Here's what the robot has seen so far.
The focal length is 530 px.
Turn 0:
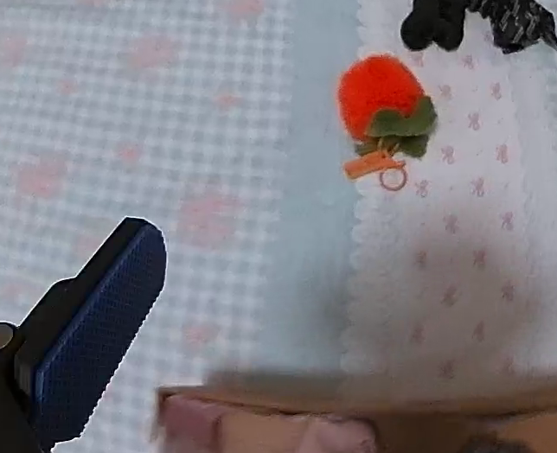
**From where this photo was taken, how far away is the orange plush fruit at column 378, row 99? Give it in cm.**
Depth: 44.0 centimetres.

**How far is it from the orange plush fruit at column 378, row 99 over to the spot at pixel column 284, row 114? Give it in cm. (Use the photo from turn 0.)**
~9.5 centimetres

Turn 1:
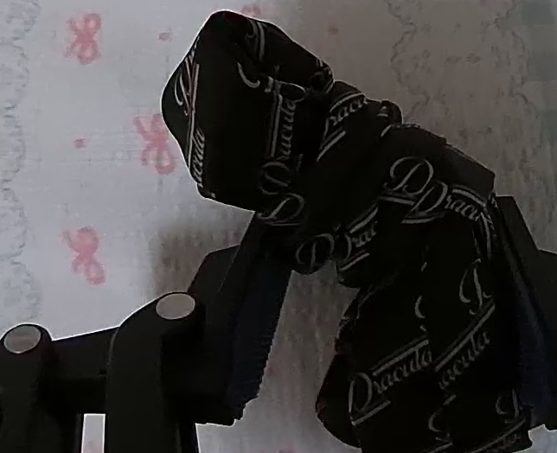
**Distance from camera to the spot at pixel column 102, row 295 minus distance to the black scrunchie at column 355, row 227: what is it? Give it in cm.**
By about 2.3 centimetres.

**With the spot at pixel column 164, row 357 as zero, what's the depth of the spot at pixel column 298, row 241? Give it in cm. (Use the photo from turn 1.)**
The spot at pixel column 298, row 241 is farther by 2.6 centimetres.

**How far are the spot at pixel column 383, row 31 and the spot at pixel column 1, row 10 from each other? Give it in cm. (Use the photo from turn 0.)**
About 46.8 centimetres.

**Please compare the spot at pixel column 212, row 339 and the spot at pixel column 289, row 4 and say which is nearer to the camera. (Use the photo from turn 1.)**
The spot at pixel column 212, row 339 is in front.

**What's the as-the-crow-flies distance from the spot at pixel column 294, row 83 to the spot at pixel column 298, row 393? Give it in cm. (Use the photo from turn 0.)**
Around 28.5 centimetres, point to point.

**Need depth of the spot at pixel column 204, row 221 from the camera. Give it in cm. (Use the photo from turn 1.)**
Its depth is about 12.8 centimetres.

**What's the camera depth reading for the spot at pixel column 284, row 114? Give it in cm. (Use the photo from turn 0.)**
49.3 centimetres or so.

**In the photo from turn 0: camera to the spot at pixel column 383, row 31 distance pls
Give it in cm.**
50.5 centimetres or so.

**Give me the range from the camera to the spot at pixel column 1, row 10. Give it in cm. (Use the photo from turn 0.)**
56.4 centimetres from the camera.

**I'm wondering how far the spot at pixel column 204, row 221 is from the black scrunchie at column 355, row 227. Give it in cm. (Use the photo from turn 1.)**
4.0 centimetres

